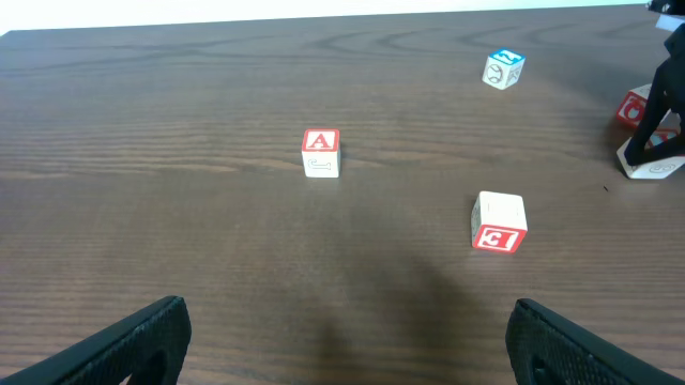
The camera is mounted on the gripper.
1. What distance along the pointing axis separates the jaws from the wooden cube seen at (498, 214) (centimetres)? Tell me briefly.
Looks like 13.7 centimeters.
2. Estimate how far the wooden cube seen at (498, 214) sits to the left or right of the gripper tips. [centimetres] Tell me briefly.
It comes to 10.5 centimeters to the right.
